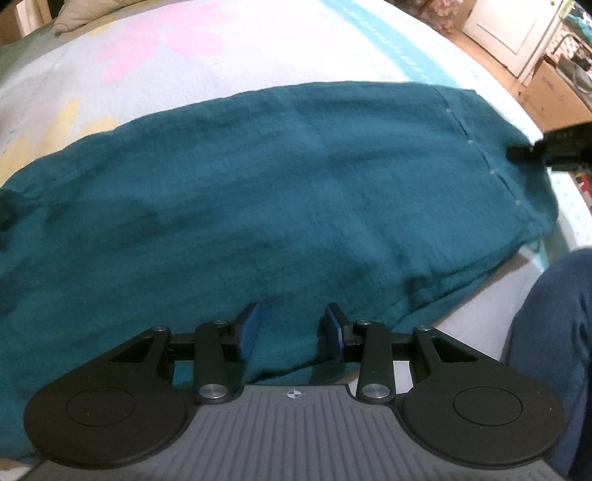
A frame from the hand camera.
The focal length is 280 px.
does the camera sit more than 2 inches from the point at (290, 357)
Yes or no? yes
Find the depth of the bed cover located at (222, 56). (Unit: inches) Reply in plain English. Relative to the camera, the bed cover located at (222, 56) sits at a depth of 10.2 inches.
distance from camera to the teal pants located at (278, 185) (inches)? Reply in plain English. Along the camera's viewing axis, the teal pants located at (278, 185) is 7.2 inches out.
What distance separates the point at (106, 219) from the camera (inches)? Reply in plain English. The point at (106, 219) lies at roughly 6.0 inches from the camera.
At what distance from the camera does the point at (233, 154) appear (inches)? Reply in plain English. In camera coordinates, the point at (233, 154) has a depth of 7.3 inches.
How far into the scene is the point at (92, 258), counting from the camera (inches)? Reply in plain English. The estimated depth of the point at (92, 258) from the camera is 5.7 inches.
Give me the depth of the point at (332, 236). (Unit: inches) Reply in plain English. From where the picture was taken, the point at (332, 236) is about 6.8 inches away.
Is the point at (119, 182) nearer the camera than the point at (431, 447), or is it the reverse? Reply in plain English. The point at (119, 182) and the point at (431, 447) differ in depth, and the closer of them is the point at (431, 447).
